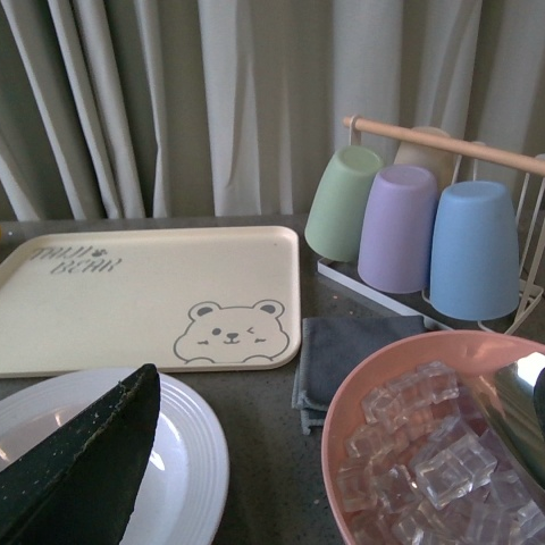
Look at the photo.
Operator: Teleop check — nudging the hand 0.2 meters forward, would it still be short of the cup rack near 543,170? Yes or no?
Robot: Yes
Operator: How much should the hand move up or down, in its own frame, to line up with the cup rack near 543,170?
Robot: Down by 0.042 meters
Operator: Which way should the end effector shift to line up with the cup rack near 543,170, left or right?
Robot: Right
